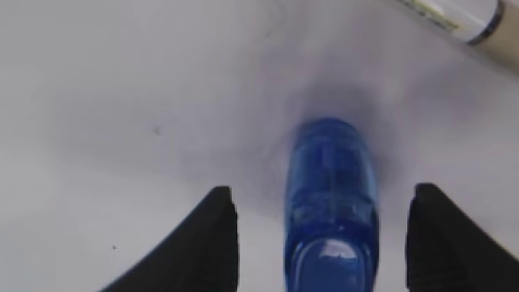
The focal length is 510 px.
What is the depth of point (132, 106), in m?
0.13
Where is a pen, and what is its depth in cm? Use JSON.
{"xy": [449, 9], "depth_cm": 10.4}
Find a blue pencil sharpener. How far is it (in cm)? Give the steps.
Pixel: (330, 213)
Edges: (284, 215), (378, 215)
Span in pixels = 378 − 284 = 94 px
Physical span ≈ 1.9 cm
Distance = focal length × physical span / span in pixels = 510 × 1.9 / 94 = 10.3 cm
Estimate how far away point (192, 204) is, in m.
0.14
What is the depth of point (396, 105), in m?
0.12
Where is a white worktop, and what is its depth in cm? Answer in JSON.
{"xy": [114, 19], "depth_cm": 11.5}
